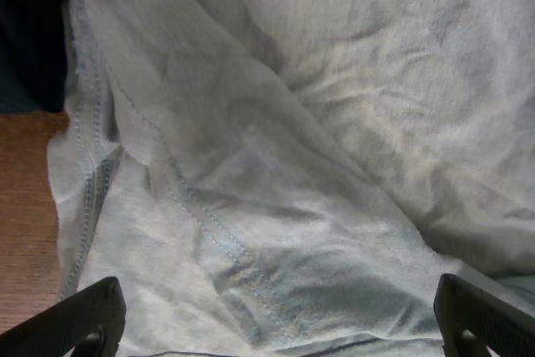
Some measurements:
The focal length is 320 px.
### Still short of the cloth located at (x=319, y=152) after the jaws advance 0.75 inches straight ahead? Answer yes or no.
yes

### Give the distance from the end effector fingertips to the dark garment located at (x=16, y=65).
110 millimeters

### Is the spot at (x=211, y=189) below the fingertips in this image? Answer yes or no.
no

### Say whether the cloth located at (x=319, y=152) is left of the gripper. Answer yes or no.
no

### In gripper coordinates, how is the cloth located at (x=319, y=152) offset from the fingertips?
14 millimeters right, 29 millimeters up, 40 millimeters forward

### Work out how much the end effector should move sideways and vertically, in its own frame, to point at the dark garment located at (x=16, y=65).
84 millimeters left, 60 millimeters up

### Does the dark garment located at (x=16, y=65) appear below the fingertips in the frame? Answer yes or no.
no

